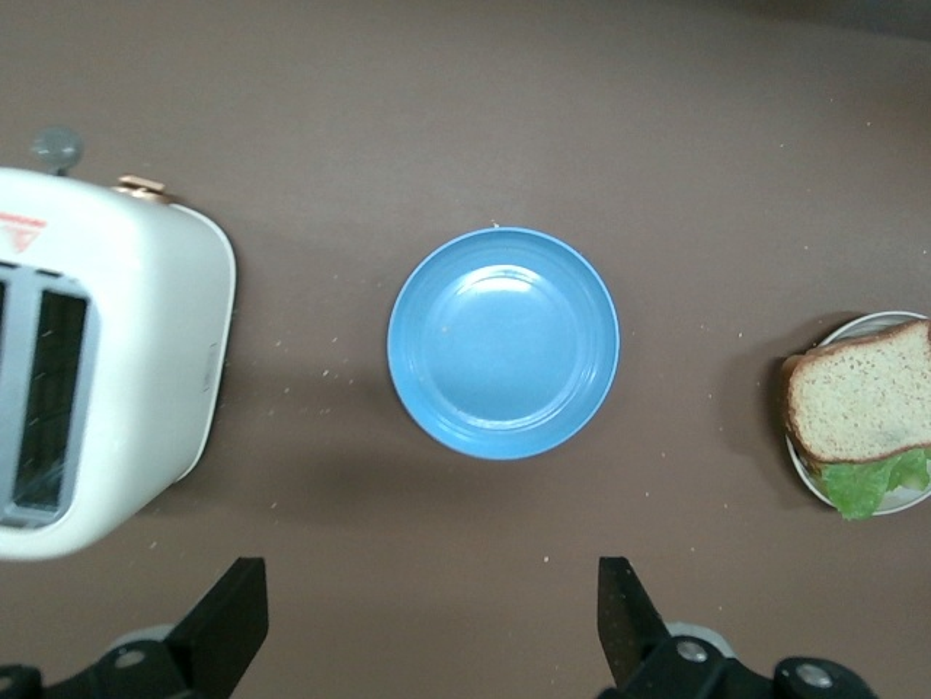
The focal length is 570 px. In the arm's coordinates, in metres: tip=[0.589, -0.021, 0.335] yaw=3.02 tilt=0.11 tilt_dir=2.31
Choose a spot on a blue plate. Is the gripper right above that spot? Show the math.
Blue plate: pixel (505, 334)
Going straight down, the gripper lands at: (426, 367)
Offset right in the picture ≈ 0.069 m
Offset up in the picture ≈ 0.027 m
Picture right, in the arm's axes = (cos(yaw), sin(yaw)) = (cos(3.02), sin(3.02)) = (-0.993, 0.121)
Picture up, in the arm's axes = (-sin(yaw), cos(yaw)) = (-0.121, -0.993)
Move = offset right × picture right + offset up × picture up = 0.069 × (-0.993, 0.121) + 0.027 × (-0.121, -0.993) = (-0.072, -0.018) m
New position = tip + move = (0.589, -0.021) + (-0.072, -0.018) = (0.517, -0.039) m
Distance to move = √((-0.072)² + (-0.018)²) = 0.074 m
Lined up (within 0.02 m)? 0.074 ≥ 0.02, so no
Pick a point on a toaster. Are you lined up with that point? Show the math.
Toaster: pixel (118, 277)
Going straight down, the gripper lands at: (426, 367)
Offset right in the picture ≈ -0.168 m
Offset up in the picture ≈ 0.084 m
Picture right, in the arm's axes = (cos(yaw), sin(yaw)) = (cos(3.02), sin(3.02)) = (-0.993, 0.121)
Picture up, in the arm's axes = (-sin(yaw), cos(yaw)) = (-0.121, -0.993)
Move = offset right × picture right + offset up × picture up = -0.168 × (-0.993, 0.121) + 0.084 × (-0.121, -0.993) = (0.157, -0.104) m
New position = tip + move = (0.589, -0.021) + (0.157, -0.104) = (0.746, -0.125) m
Distance to move = √(0.157² + (-0.104)²) = 0.188 m
Lined up (within 0.02 m)? 0.188 ≥ 0.02, so no
